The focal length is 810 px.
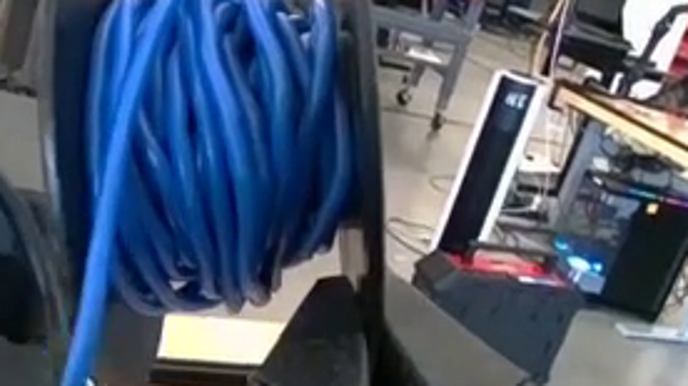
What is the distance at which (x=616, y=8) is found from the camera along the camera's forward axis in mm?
4380

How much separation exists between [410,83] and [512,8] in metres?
0.85

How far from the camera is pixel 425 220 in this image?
12.806 feet

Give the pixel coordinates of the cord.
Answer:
[215, 140]

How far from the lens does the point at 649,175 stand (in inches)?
144.69

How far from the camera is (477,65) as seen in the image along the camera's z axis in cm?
552.2

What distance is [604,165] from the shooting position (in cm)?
375.3

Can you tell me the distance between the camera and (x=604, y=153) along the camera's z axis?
12.375 feet

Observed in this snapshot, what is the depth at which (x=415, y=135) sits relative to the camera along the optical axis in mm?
5178

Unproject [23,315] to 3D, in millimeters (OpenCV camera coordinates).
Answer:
(-92, 35, 225)

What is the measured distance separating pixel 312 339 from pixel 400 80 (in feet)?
18.96

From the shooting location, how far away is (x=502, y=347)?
8.610ft

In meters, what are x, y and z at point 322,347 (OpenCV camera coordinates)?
(-0.002, 0.015, 0.080)
